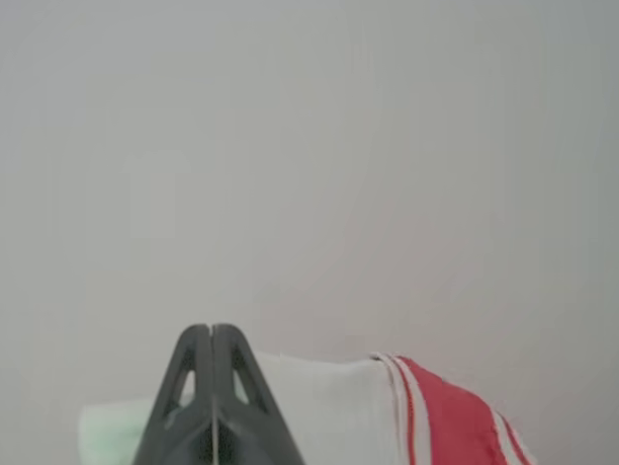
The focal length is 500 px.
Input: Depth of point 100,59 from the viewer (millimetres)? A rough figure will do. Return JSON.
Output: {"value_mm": 259}
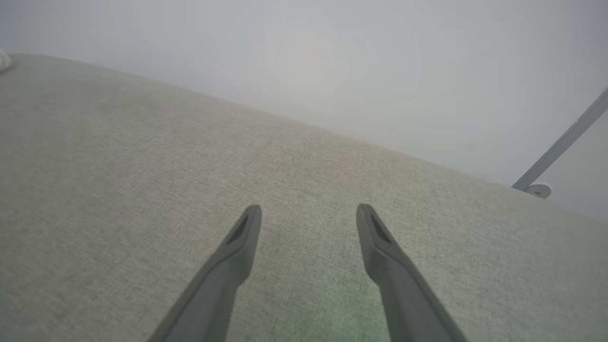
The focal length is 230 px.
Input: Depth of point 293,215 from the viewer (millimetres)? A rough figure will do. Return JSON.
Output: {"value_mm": 194}
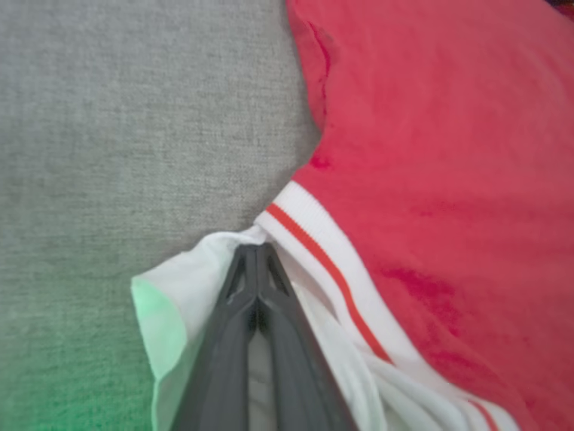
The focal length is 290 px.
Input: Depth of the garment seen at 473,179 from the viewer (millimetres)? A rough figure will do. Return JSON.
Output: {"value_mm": 136}
